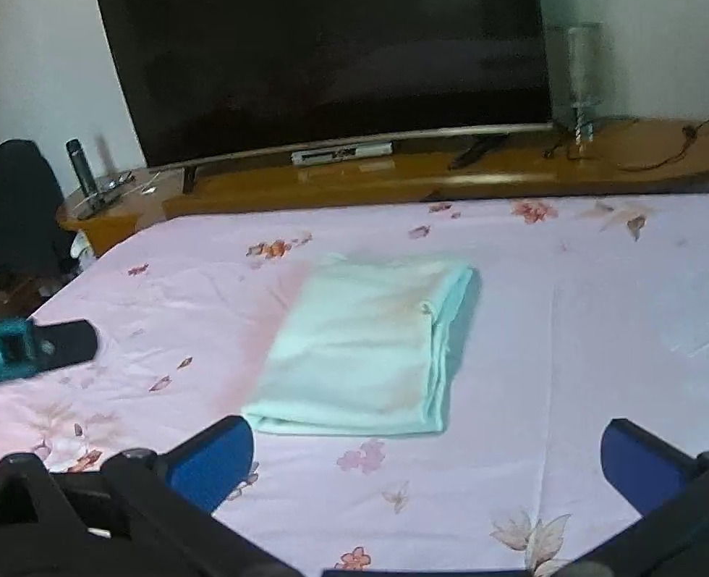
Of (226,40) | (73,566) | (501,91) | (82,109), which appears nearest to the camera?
(73,566)

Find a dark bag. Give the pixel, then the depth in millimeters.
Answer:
(20, 210), 2065 millimeters

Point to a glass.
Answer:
(581, 79)

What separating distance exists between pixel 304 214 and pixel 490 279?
0.39 meters

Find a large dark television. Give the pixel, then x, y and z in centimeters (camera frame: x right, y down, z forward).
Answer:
(328, 29), at (-7.7, -59.5, 114.2)

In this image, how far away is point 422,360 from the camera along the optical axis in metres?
0.48

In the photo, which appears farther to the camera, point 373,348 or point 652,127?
point 652,127

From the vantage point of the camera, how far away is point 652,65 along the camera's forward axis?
1.12 meters

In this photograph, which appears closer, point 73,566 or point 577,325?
point 73,566

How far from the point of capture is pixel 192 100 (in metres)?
1.37

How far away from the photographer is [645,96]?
116.9 cm

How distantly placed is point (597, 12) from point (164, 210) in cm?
124.0

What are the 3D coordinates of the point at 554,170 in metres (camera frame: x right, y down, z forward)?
(0.405, -0.246, 1.033)

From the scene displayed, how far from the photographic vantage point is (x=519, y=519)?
1.124 ft

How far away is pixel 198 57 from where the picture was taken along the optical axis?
128.5 centimetres

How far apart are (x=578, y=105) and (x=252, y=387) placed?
1.02 m

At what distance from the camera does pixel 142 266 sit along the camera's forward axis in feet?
2.79

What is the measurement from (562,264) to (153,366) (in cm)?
50.2

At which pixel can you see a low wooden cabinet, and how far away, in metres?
[414,174], 1.164 metres

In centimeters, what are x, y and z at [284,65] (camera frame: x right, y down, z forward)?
(-18.3, -54.0, 123.0)

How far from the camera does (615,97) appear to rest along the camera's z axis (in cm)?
120.7
